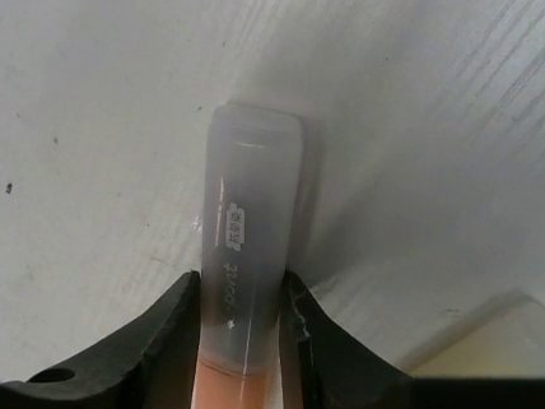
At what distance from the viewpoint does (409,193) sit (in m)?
0.127

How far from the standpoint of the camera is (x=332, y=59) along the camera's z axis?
0.116m

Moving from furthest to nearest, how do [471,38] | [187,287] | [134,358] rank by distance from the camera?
[187,287]
[471,38]
[134,358]

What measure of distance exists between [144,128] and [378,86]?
0.206 ft

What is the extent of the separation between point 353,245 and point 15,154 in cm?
10.5

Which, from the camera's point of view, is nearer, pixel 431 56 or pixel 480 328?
pixel 431 56

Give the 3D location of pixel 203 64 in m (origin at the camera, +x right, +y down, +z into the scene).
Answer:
(-0.017, -0.034, 0.124)

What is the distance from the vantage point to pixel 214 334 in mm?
145

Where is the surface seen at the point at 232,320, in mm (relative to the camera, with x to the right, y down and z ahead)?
(-11, 33, 141)

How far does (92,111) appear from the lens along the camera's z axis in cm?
13.8

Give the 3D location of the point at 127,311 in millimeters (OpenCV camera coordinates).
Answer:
(-51, 37, 172)

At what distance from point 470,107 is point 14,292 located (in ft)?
0.542

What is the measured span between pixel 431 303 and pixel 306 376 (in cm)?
7.7

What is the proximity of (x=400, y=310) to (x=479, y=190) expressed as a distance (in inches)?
1.68

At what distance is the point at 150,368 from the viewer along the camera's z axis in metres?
0.078

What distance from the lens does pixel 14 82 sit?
0.456ft

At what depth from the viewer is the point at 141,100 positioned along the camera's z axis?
133 mm

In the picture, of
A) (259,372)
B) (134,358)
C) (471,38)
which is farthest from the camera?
(259,372)

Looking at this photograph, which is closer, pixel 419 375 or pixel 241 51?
pixel 241 51

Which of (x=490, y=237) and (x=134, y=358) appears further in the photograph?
(x=490, y=237)

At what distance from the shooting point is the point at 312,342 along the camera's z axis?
9.3cm

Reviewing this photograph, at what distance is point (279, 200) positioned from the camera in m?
0.125
